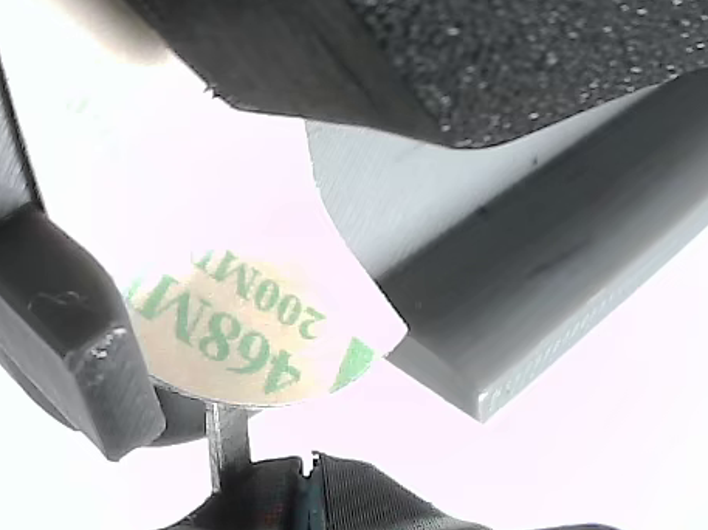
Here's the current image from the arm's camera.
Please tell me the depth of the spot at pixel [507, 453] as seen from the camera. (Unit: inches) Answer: roughly 12.0in
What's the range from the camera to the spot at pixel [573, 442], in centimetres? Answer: roughly 33.6cm
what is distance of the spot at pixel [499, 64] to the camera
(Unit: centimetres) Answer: roughly 7.3cm
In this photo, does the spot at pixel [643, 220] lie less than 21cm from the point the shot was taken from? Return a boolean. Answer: true
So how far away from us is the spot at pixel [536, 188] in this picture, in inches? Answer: roughly 5.8in
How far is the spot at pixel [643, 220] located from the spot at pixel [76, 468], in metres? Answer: roughly 0.109m
